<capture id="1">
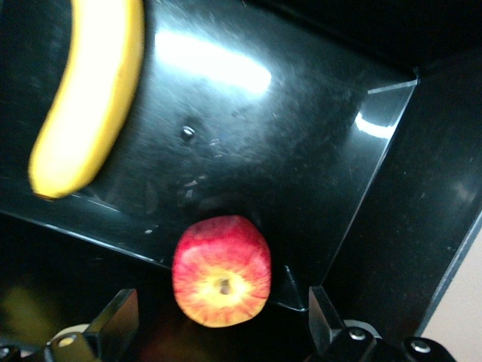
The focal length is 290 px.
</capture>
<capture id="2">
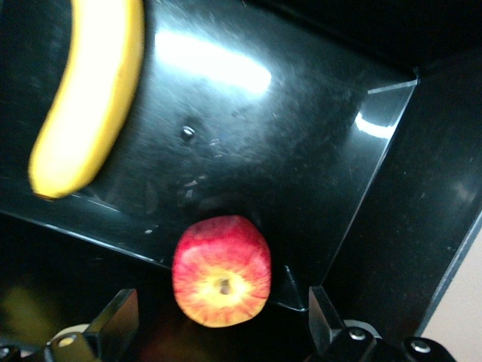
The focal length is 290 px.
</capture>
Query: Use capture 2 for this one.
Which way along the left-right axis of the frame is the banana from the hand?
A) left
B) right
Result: A
